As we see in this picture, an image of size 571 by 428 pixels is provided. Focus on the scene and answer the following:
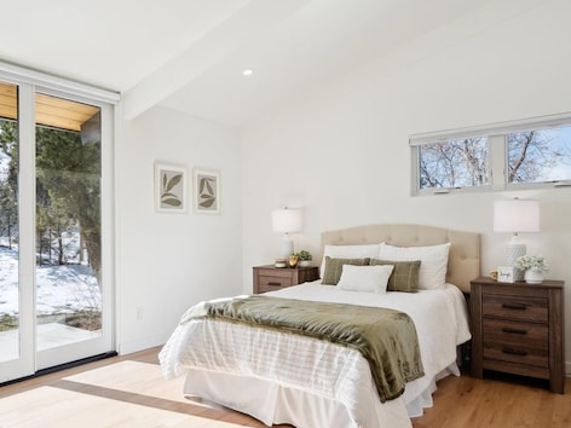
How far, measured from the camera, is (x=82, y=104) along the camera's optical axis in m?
4.04

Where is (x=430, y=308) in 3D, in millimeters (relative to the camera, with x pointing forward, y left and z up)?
(3039, -1012, -665)

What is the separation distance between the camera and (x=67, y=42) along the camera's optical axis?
3.36 meters

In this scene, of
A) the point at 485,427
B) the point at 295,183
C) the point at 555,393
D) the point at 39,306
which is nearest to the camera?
the point at 485,427

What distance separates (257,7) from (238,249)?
293 centimetres

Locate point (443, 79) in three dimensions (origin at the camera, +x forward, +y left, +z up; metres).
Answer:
(4.05, -1.46, 1.24)

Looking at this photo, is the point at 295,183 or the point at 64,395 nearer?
the point at 64,395

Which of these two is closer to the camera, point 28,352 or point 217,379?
point 217,379

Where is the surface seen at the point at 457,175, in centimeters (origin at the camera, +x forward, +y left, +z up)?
(404, -160, 35)

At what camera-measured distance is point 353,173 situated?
4595mm

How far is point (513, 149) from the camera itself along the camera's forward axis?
12.3ft

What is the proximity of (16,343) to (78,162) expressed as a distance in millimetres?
1592

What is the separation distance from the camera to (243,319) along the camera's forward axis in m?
2.73

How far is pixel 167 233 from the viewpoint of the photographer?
180 inches

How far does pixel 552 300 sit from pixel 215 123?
3.83 metres

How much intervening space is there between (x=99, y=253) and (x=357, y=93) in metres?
3.01

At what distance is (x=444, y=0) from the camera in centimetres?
362

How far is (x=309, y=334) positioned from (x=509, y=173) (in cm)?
246

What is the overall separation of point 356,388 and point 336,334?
12.0 inches

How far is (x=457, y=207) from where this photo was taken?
12.9 feet

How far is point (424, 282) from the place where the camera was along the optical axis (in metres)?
3.66

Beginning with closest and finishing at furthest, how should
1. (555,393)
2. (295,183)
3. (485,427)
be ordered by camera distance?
(485,427) < (555,393) < (295,183)

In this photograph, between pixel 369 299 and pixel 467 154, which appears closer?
pixel 369 299
